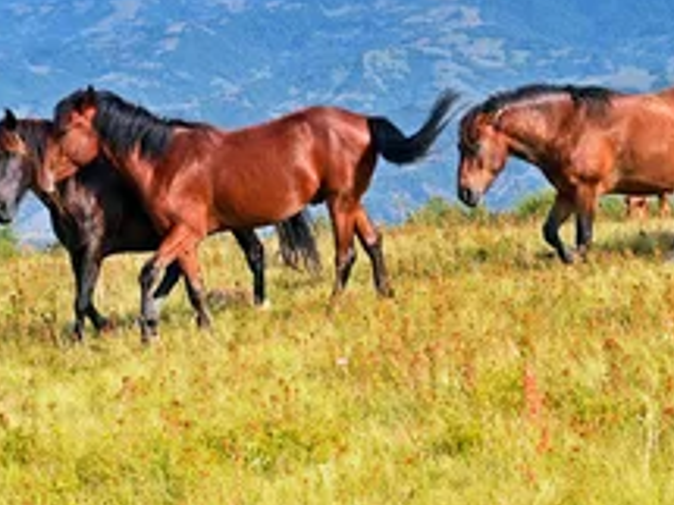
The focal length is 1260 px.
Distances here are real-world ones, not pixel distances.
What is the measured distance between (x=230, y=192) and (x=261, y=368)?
3.31m

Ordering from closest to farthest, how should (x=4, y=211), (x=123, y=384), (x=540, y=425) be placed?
(x=540, y=425), (x=123, y=384), (x=4, y=211)

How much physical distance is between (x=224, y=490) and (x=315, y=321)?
527 cm

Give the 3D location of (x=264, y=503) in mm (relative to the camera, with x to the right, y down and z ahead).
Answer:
(-367, 1288, 6681)

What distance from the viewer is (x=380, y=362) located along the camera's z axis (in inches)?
387

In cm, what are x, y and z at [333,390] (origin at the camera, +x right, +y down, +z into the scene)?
(-2, 99, 924)

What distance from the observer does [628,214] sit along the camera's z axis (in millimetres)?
21531

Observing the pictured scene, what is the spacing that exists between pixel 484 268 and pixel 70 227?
496cm

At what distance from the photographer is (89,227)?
13.4 meters

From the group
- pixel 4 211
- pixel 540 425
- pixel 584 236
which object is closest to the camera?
pixel 540 425

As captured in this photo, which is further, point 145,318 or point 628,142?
point 628,142

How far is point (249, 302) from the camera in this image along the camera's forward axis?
14816 millimetres

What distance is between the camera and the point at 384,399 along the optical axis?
8876 millimetres

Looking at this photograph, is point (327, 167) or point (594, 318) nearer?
point (594, 318)

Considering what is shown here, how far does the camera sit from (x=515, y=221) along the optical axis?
2168cm

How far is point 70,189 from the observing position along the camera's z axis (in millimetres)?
13374

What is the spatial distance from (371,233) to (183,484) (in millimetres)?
7163

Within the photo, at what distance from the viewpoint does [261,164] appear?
13471 mm

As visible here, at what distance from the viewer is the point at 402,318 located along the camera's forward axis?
11.7 metres

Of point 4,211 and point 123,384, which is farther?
point 4,211

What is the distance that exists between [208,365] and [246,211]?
9.92 ft

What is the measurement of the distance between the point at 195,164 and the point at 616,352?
18.7 feet

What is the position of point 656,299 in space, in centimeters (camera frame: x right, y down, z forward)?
(292, 43, 1144)
